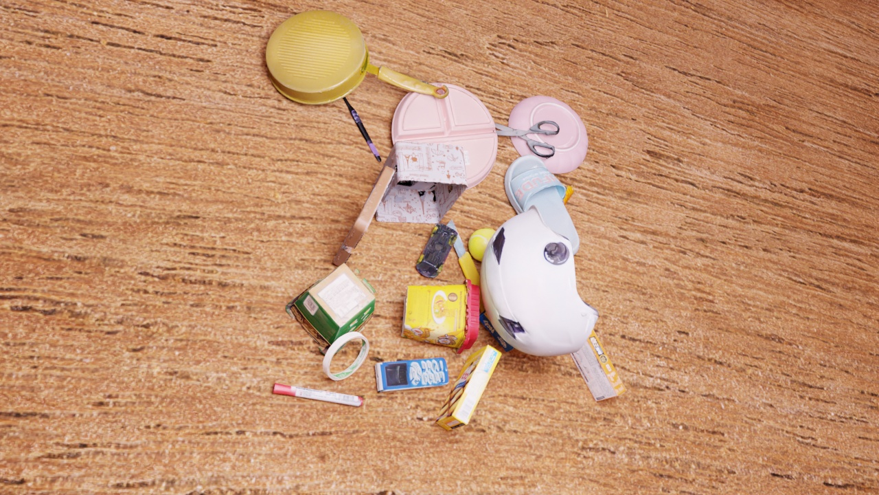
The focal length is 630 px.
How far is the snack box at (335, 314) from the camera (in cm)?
103.7
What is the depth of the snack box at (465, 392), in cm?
106.8
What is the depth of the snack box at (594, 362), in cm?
117.2
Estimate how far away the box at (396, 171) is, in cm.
110.2
